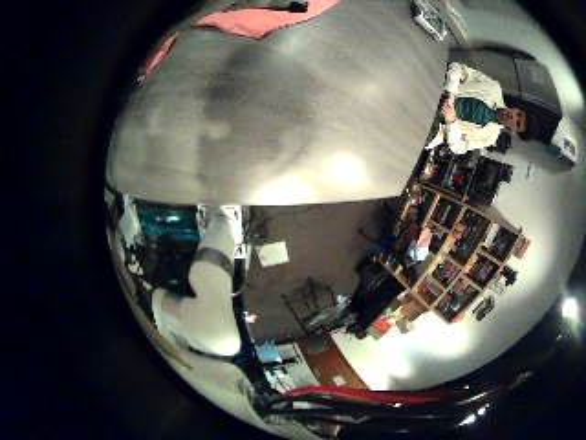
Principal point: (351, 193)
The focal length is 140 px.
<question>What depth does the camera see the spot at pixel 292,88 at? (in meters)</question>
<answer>Somewhere near 0.205 meters.</answer>
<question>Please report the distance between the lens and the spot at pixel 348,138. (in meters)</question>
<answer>0.308 meters or so.</answer>
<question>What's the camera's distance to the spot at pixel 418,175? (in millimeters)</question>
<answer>Maybe 1933 millimeters.</answer>
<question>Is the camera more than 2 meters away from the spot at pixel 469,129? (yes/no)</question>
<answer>No.</answer>
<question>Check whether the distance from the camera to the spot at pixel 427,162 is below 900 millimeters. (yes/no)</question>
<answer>No.</answer>
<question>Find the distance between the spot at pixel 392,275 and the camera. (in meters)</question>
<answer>I'd estimate 1.998 meters.</answer>
